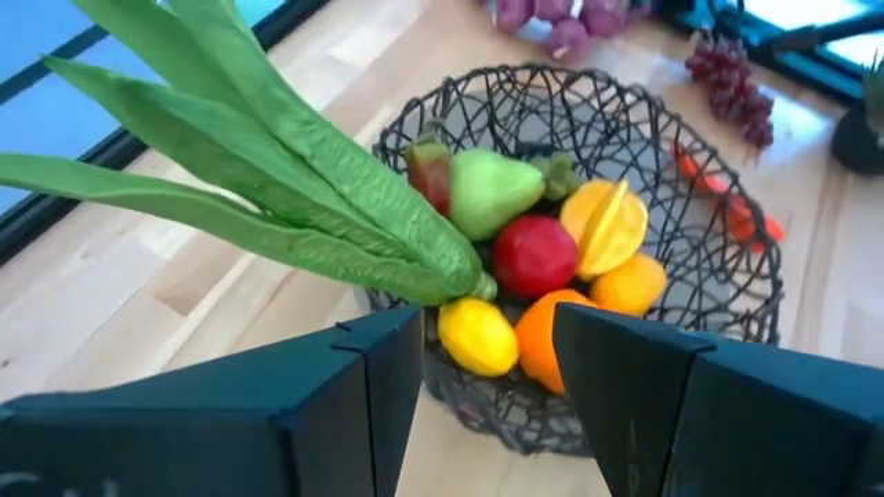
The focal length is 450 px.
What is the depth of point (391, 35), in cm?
53.0
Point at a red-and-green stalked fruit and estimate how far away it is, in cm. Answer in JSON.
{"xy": [428, 156], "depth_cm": 34.3}
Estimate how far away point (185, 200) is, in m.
0.165
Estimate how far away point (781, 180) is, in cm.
52.2
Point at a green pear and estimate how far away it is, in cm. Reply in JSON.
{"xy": [499, 185], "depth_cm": 36.3}
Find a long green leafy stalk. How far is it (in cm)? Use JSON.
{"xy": [339, 221], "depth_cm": 21.2}
